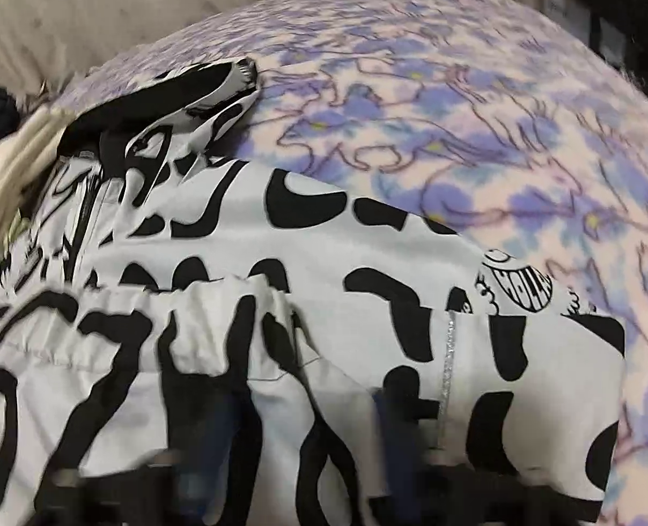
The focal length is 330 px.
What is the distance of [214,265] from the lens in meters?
0.170

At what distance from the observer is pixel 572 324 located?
0.360ft

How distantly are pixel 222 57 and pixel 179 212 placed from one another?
36.3 cm

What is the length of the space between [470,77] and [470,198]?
175 mm

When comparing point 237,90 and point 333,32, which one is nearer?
point 237,90

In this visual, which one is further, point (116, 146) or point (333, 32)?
point (333, 32)

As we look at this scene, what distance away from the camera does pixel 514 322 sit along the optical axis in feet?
0.392

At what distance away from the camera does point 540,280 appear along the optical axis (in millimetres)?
126

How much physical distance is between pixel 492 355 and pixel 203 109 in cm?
29.8

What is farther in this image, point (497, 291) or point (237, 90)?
point (237, 90)

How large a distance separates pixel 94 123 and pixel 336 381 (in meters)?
0.389

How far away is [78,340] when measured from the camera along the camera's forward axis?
0.147 m

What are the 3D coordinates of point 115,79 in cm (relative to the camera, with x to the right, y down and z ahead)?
(-49.5, -48.0, 59.9)

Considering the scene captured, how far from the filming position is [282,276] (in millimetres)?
157

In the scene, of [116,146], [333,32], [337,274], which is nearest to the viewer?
[337,274]

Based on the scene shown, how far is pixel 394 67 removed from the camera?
288mm

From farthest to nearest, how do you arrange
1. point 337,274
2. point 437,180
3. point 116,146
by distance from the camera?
point 116,146 → point 437,180 → point 337,274

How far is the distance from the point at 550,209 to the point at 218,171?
0.208m

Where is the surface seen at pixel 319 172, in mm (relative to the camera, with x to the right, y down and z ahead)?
(-3, -61, 217)

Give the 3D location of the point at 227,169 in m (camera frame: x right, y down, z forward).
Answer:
(-0.061, -0.062, 0.201)

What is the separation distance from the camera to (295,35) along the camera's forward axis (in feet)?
1.319

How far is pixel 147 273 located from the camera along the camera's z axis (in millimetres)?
182

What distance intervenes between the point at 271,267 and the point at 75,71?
151.4 centimetres
